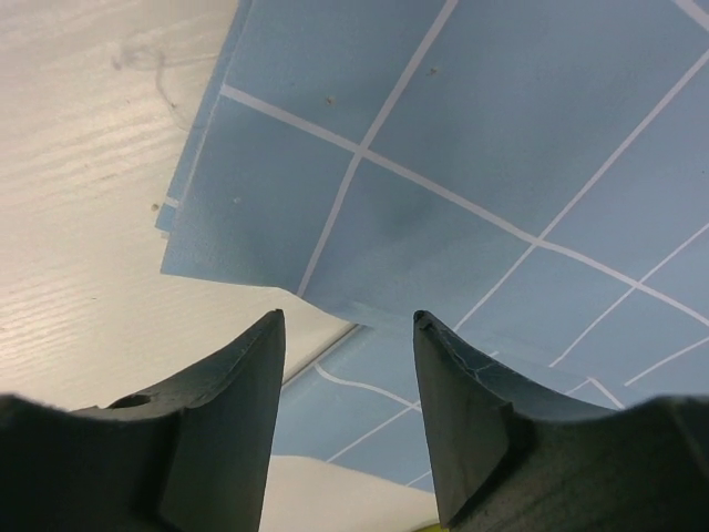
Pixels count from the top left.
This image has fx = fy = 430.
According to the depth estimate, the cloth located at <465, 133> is 14 cm from the camera.
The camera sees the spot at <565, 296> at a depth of 21 cm.
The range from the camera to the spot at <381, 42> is 12 cm.
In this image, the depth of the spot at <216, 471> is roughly 7 cm.
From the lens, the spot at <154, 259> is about 15 cm away.
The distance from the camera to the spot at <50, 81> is 11 cm.
